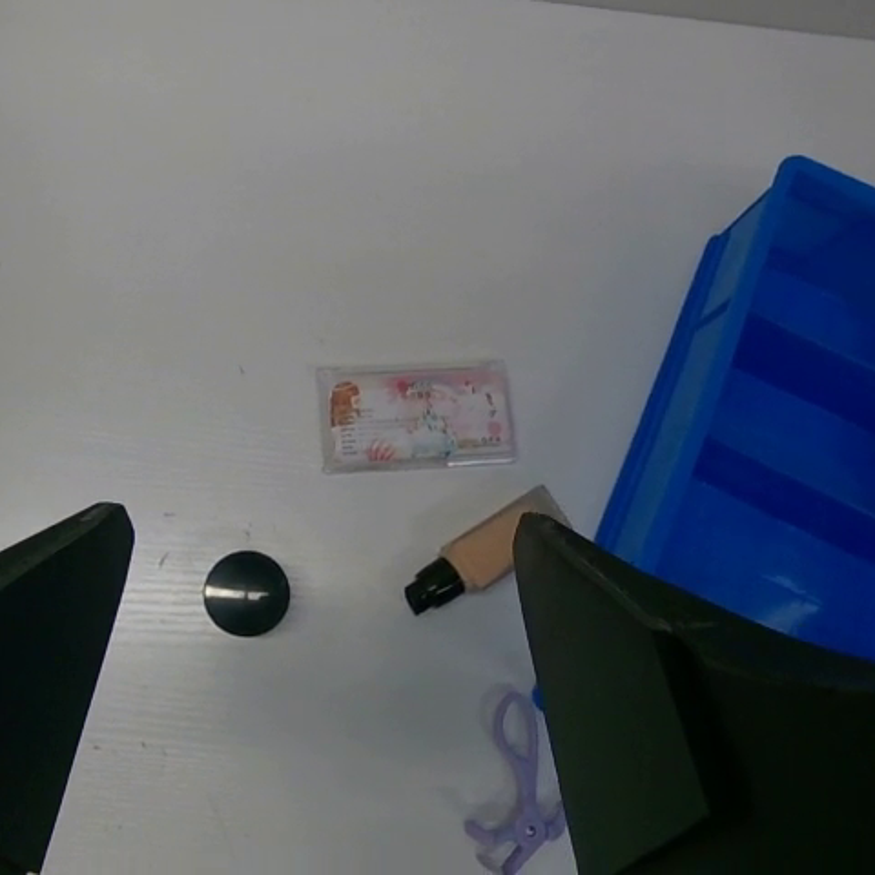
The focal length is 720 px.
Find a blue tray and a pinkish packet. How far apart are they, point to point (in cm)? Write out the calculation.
Blue tray: at (773, 487), depth ≈ 40.7 cm
Pinkish packet: at (432, 414), depth ≈ 43.7 cm
Difference in the image plane ≈ 19.7 cm
Depth difference = 43.7 - 40.7 = 3.0 cm
Straight-line distance = √(difference in the image plane² + depth difference²) = √(19.7² + 3.0²) = 19.9 cm
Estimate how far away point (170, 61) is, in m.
0.484
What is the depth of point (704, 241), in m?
0.482
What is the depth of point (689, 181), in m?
0.492
